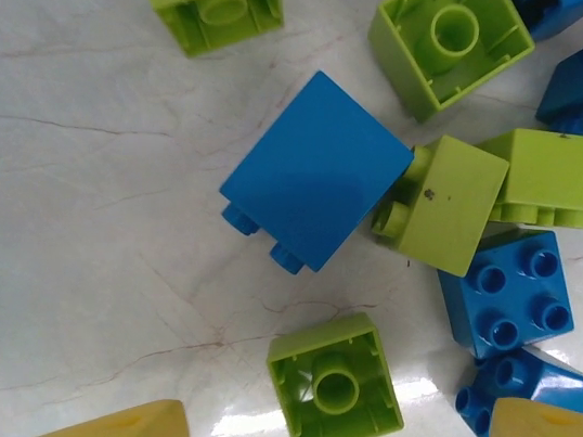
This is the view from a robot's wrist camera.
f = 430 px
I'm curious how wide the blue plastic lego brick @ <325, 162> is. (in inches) 1.5
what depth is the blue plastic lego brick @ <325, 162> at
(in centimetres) 10.4
